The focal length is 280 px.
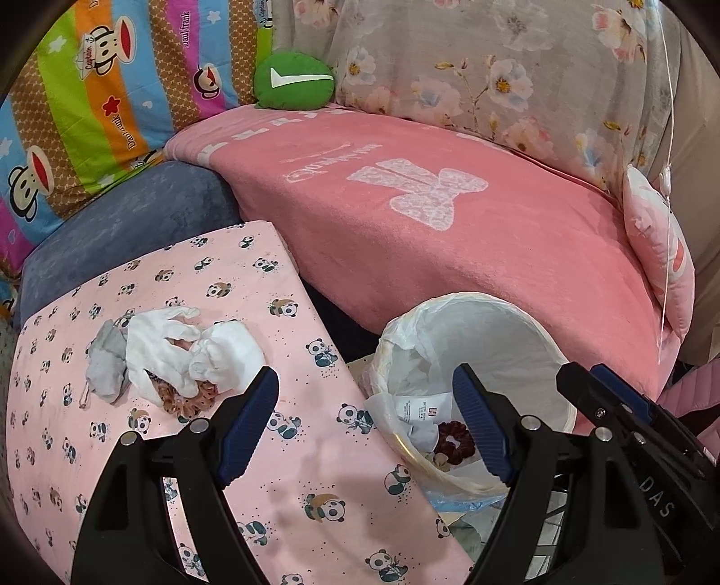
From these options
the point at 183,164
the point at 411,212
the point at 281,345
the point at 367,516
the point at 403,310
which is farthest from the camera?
the point at 183,164

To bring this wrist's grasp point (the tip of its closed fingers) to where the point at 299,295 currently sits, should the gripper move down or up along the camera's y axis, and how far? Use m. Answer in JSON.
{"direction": "up", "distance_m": 0.034}

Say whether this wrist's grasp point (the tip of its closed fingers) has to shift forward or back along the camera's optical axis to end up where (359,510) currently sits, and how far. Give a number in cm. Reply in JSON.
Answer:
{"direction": "forward", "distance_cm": 5.3}

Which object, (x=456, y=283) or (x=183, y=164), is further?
(x=183, y=164)

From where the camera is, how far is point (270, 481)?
0.632ft

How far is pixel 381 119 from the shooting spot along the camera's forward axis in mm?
845

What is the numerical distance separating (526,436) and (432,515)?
192 mm

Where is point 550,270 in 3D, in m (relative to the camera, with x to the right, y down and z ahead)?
(0.285, -0.038, 0.360)

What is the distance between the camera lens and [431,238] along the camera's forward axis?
0.379m

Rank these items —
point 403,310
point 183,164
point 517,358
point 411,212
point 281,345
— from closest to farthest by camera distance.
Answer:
point 281,345 < point 517,358 < point 411,212 < point 403,310 < point 183,164

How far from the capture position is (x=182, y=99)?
24.61 inches

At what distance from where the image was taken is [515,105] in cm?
62.2

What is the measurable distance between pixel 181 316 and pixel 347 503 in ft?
0.806

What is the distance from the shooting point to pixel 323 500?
0.188 metres

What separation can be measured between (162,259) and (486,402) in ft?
1.590

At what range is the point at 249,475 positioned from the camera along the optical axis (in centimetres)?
19.3

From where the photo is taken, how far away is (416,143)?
0.663 meters

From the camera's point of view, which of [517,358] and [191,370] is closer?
[191,370]

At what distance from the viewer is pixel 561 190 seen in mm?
585

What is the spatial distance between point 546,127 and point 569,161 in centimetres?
13.1

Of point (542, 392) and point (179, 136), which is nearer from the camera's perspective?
point (542, 392)

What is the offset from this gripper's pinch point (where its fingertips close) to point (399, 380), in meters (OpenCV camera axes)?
(0.046, 0.083, 0.235)

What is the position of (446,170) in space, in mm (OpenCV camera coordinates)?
(176, -273, 550)

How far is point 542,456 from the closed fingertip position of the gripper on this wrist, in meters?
0.090

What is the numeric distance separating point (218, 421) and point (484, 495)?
0.225 m

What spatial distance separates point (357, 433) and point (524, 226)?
43.4cm

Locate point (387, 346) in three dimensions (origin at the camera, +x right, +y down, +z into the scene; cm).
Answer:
(2.2, 5.3, 28.2)
